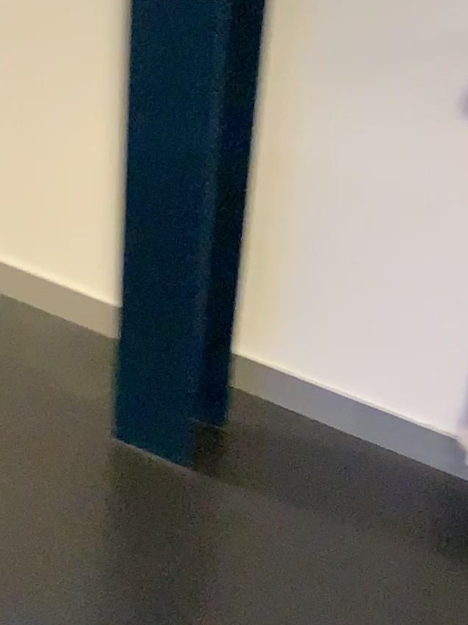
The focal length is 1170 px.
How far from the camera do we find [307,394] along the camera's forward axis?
2295 millimetres

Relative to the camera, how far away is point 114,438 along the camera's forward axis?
2.15 meters

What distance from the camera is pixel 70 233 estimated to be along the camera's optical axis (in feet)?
8.07

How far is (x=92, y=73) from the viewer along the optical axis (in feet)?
7.42

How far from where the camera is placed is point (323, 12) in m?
1.94

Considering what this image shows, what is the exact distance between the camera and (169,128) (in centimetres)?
188

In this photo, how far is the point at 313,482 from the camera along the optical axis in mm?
2118

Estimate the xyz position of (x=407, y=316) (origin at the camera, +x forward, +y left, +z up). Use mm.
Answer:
(2106, -313, -8)

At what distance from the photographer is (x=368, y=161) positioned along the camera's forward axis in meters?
2.02

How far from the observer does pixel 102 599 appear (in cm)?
181
